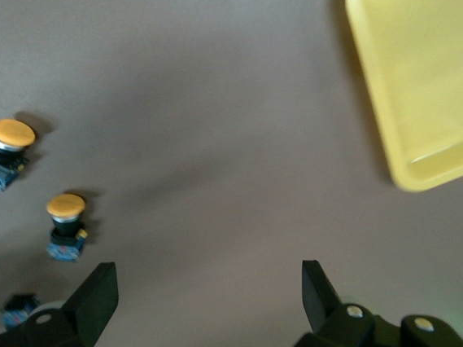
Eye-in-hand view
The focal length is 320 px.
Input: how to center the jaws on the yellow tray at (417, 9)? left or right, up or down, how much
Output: Right by 20.0 cm, then up by 18.5 cm.
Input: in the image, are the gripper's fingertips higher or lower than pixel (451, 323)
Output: Higher.
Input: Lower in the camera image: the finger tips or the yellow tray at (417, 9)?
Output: The finger tips.
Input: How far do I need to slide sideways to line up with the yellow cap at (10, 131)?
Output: Left by 20.9 cm.
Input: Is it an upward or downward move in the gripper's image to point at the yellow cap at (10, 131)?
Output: Up.
